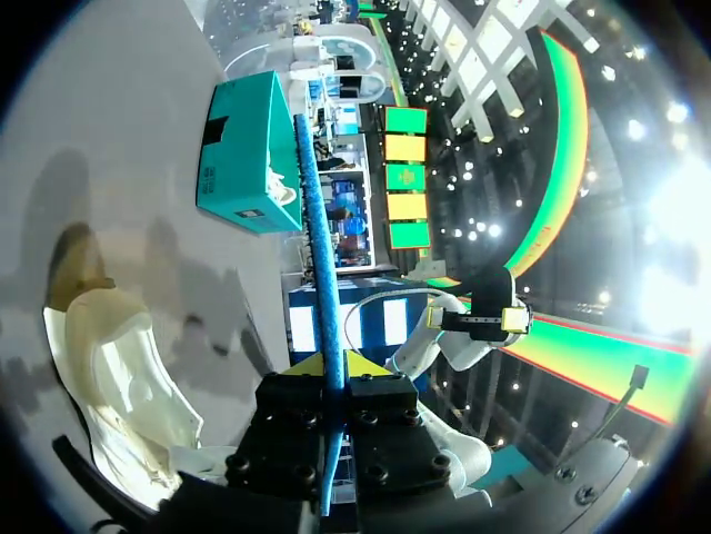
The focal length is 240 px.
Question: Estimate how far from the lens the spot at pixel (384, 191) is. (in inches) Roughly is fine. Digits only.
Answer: 285

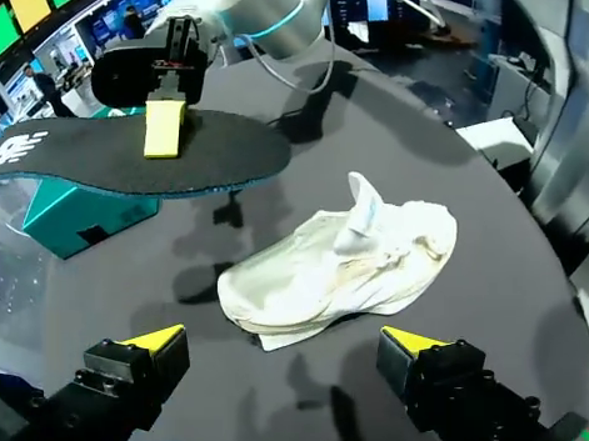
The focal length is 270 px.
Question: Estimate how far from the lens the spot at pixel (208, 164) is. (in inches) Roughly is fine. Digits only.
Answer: 6

